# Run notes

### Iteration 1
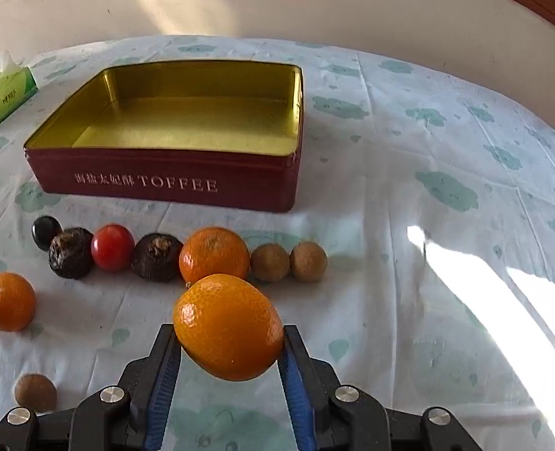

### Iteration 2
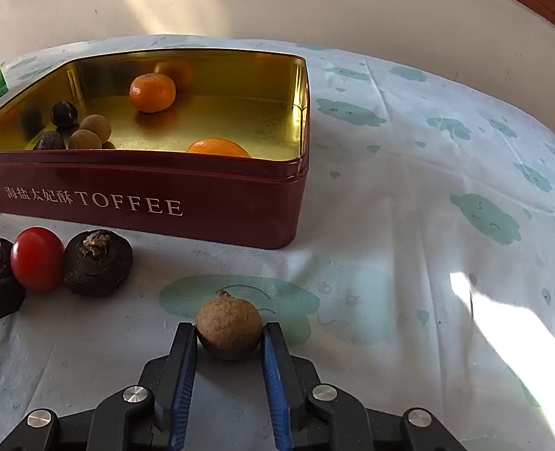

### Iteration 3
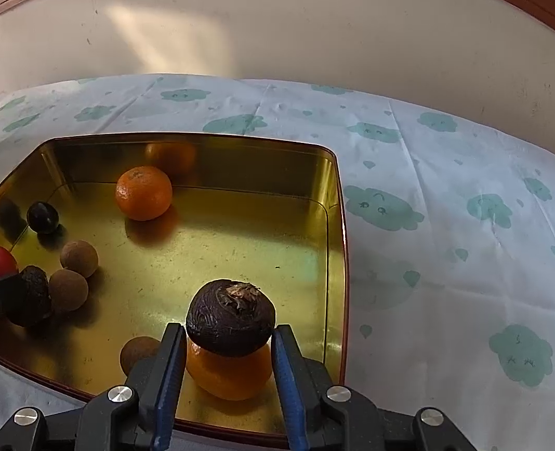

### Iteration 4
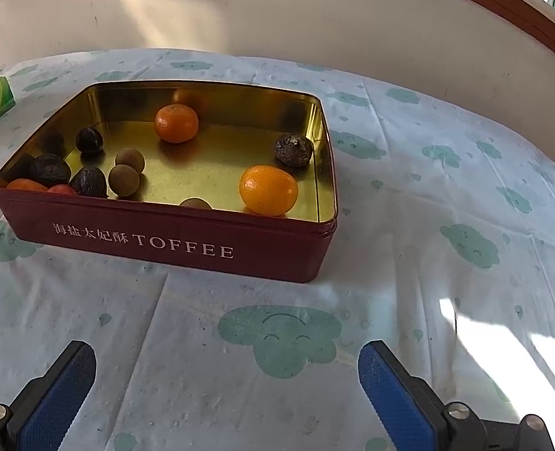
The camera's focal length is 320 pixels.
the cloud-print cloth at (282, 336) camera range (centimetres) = 17.1
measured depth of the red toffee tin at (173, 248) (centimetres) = 18.1
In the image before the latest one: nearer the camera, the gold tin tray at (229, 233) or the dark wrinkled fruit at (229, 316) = dark wrinkled fruit
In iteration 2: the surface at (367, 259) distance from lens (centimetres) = 16.2
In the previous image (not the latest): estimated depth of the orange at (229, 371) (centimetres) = 12.0
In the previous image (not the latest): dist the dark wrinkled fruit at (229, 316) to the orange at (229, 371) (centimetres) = 2.9
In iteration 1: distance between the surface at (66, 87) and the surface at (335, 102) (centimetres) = 41.4
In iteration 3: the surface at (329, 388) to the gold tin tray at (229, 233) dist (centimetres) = 14.9
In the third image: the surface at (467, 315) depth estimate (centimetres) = 17.7
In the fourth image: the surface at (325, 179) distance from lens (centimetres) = 21.8
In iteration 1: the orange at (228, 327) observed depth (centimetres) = 9.4
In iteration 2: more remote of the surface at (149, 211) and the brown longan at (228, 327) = surface at (149, 211)
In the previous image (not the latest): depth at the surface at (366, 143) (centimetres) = 31.8
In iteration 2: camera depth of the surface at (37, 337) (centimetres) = 10.9
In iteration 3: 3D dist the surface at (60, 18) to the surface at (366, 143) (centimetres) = 69.8
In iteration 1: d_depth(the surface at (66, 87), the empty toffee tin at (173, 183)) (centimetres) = 18.0
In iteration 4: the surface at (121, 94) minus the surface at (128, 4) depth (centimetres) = -25.2
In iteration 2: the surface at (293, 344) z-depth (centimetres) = 12.6
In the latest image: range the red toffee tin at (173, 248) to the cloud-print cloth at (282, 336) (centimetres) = 8.2
